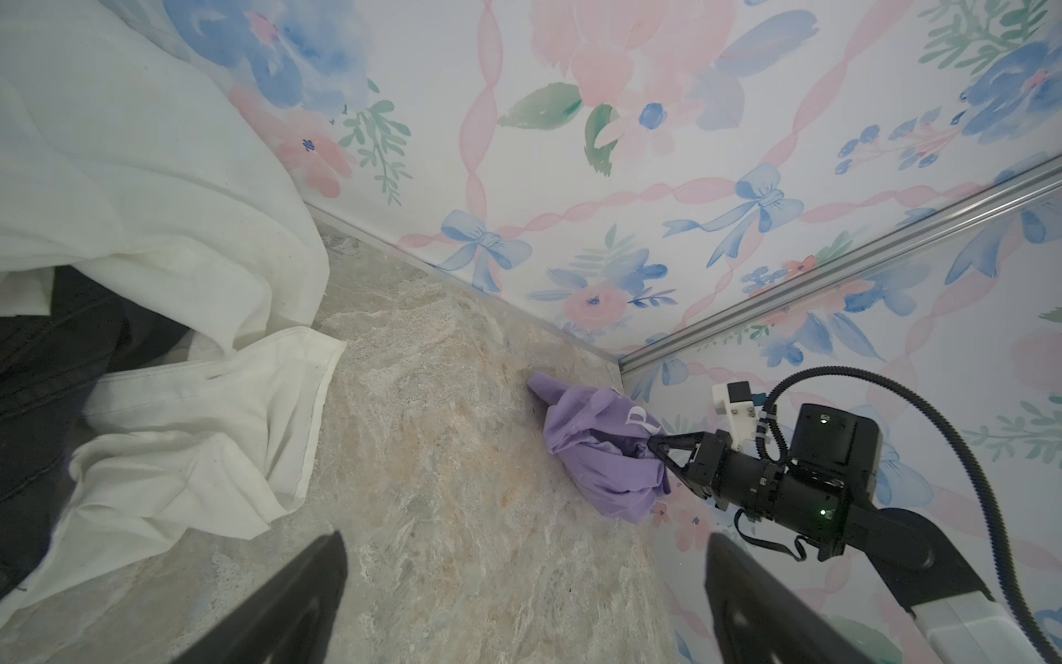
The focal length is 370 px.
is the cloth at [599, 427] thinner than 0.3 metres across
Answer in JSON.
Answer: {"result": true}
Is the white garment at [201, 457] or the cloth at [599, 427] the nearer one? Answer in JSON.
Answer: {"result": "white garment"}
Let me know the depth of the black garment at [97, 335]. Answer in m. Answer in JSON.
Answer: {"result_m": 0.221}
